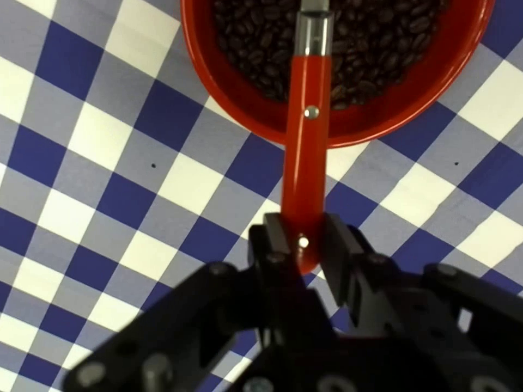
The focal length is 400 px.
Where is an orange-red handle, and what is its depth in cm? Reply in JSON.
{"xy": [310, 85], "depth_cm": 14.8}
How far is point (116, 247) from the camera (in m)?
0.370
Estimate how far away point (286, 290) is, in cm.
10.5
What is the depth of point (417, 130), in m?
0.296
